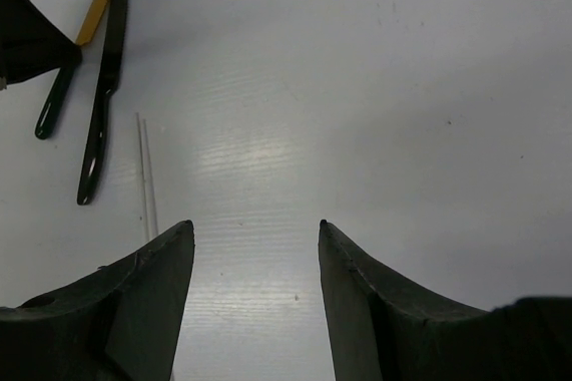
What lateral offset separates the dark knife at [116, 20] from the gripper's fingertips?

Left: 12.4 cm

